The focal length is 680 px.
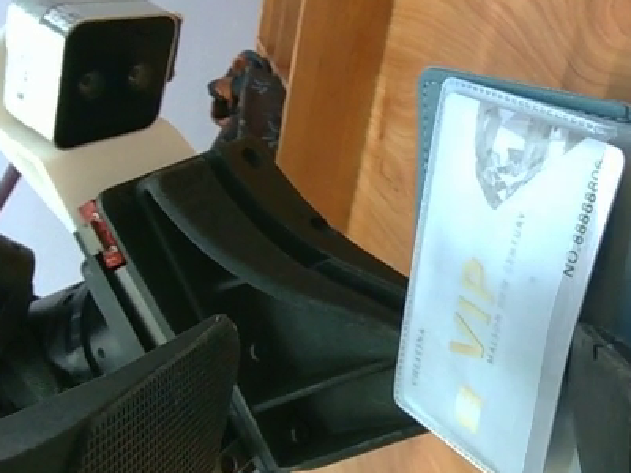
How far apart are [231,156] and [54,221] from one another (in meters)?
0.557

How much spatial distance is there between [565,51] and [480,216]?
7.1cm

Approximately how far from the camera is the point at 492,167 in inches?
5.93

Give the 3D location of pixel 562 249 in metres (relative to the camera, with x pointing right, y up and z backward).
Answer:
(0.052, -0.003, -0.136)

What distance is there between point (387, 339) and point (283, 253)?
0.134ft

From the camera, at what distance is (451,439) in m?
0.177

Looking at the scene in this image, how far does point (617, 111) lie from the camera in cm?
13.1

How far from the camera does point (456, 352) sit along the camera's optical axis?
0.559 feet

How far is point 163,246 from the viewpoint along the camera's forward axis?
207mm

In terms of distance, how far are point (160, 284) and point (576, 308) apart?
0.393ft

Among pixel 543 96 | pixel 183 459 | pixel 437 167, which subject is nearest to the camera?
pixel 183 459

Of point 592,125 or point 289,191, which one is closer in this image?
point 592,125

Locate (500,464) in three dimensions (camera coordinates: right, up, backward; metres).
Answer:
(0.046, -0.056, -0.161)

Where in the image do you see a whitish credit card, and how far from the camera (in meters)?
(508, 289), 0.152 meters

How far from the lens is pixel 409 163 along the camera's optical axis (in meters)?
0.324

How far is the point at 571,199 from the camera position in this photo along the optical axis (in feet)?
0.433

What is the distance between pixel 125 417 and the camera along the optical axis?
9.9 cm

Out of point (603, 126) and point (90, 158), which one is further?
point (90, 158)
